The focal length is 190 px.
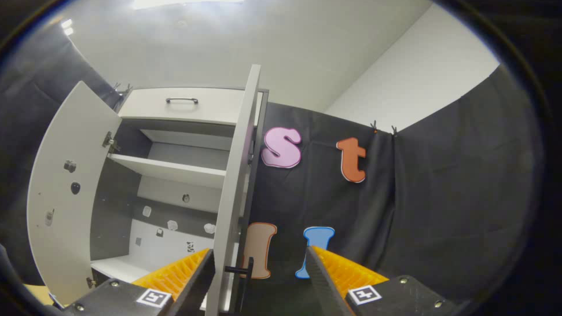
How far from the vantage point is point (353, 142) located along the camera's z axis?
37.36 inches

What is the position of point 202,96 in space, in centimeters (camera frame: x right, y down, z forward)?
(-24.5, -23.3, 53.6)

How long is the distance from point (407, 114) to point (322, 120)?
57.9 centimetres

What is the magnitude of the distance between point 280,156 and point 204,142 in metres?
0.345

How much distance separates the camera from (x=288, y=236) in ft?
2.408

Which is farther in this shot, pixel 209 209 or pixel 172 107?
pixel 209 209

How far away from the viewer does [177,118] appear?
19.18 inches

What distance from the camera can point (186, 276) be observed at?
0.084 m

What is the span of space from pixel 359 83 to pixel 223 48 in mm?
1280

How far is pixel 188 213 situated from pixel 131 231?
321 millimetres

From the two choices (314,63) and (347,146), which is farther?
(314,63)

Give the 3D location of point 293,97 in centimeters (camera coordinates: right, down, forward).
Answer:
(14.8, -76.2, 197.0)

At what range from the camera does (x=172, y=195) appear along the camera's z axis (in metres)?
0.690

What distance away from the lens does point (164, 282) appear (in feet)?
0.231

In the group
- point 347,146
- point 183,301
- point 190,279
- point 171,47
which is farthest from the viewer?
point 171,47

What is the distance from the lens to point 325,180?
0.844 m

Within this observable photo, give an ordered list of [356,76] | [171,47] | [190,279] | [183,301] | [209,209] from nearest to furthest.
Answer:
1. [183,301]
2. [190,279]
3. [209,209]
4. [171,47]
5. [356,76]

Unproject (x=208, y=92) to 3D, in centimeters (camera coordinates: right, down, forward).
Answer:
(-23.2, -25.0, 54.6)

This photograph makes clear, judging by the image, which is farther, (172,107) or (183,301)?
(172,107)

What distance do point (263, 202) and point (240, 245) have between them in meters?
0.398

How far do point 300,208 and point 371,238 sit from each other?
410 millimetres

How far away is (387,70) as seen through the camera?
1.165m

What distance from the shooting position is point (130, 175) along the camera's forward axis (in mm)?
578
